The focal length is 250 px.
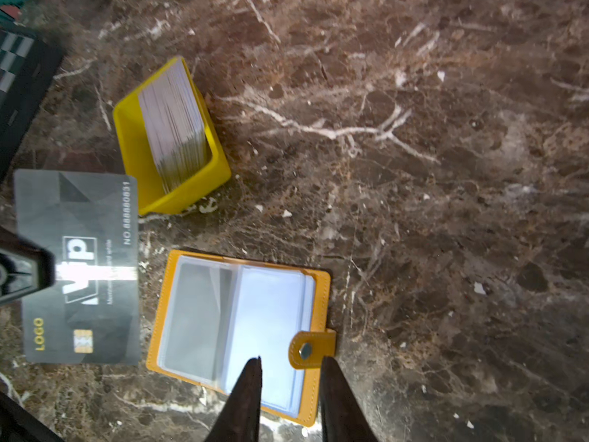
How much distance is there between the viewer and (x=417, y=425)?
0.161 metres

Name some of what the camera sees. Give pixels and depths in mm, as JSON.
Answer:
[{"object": "open holder", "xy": [321, 298], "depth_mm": 191}, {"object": "desk", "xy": [435, 229], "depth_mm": 184}, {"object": "tray", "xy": [129, 153], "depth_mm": 248}]

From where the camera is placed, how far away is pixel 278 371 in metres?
0.186

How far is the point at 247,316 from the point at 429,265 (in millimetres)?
145

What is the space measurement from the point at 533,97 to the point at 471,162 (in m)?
0.059

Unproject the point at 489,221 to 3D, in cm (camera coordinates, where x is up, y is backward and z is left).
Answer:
(0.0, -17.5, -13.5)

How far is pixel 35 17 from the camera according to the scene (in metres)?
0.457

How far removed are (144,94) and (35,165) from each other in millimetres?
267

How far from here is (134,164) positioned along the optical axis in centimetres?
24.3

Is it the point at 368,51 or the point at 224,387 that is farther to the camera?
the point at 368,51

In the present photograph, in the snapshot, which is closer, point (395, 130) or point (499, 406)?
point (499, 406)

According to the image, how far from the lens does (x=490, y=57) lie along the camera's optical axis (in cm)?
20.0

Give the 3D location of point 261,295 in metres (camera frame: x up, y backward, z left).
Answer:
(-0.058, -0.202, 0.027)

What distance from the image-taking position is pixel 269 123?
249 millimetres

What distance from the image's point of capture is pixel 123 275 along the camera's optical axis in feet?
0.376

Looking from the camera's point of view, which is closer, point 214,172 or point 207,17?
point 214,172

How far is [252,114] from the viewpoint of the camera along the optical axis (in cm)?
25.8

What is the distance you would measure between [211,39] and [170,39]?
2.68 inches
